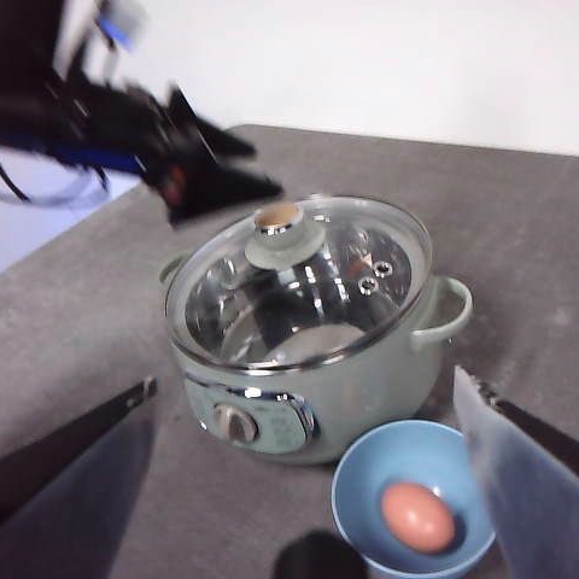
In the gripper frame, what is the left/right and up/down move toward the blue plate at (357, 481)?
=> right by 3.5cm; down by 21.9cm
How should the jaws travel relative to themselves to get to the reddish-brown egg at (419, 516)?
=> right by 7.7cm; down by 22.1cm; forward by 18.9cm
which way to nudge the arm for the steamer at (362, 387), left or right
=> right
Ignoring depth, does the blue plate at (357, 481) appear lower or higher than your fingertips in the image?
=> lower
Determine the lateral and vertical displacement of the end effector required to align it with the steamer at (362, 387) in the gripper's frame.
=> right by 3.8cm; down by 14.6cm
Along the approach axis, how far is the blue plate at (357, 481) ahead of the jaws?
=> 22.1cm
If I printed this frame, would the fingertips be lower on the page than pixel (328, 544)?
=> no
